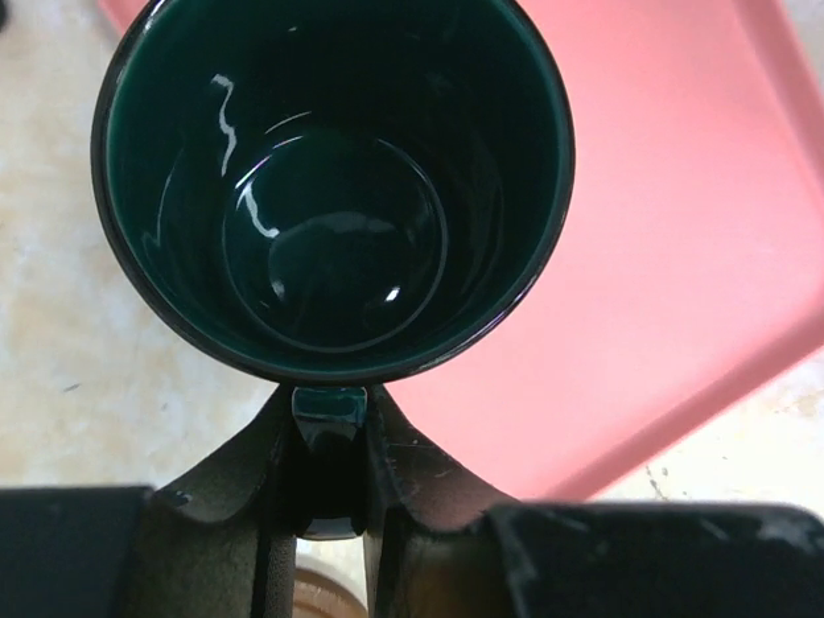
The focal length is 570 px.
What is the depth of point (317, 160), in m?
0.158
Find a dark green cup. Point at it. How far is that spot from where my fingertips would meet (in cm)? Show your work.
Where the fingertips would meet: at (331, 391), depth ≈ 14.9 cm
Dark green cup: at (332, 135), depth ≈ 15.4 cm
Forward = object depth - fingertip depth = 15.4 - 14.9 = 0.5 cm
Right of the fingertips ≈ 0.0 cm
Down from the fingertips ≈ -6.8 cm
Distance = √(forward² + right² + down²) = √(0.5² + 0.0² + (-6.8)²) = 6.8 cm
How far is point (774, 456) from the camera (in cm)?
26.9
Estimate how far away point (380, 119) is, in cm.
14.7
